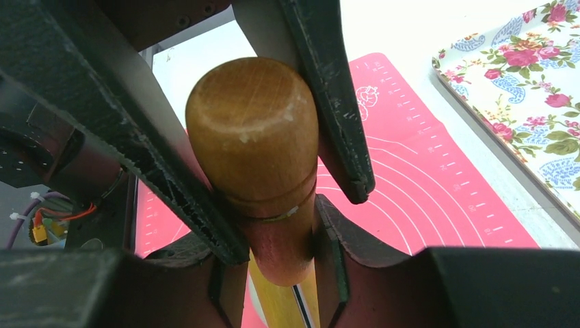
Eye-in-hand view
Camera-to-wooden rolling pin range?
About 0.055 meters
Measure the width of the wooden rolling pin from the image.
About 0.024 meters
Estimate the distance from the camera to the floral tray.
About 0.271 meters
